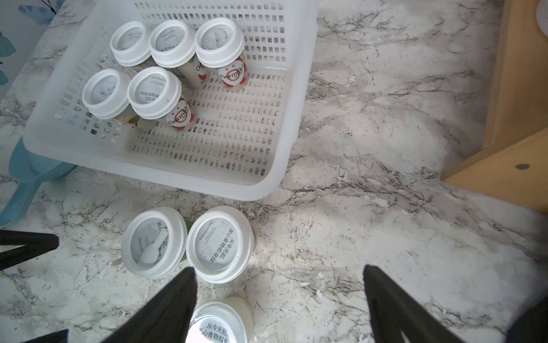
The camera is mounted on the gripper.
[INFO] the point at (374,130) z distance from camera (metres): 0.29
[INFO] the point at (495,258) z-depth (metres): 0.22
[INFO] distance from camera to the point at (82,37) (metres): 0.28
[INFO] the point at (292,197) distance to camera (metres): 0.28
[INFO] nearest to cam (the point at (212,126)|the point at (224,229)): point at (224,229)
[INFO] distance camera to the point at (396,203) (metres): 0.25
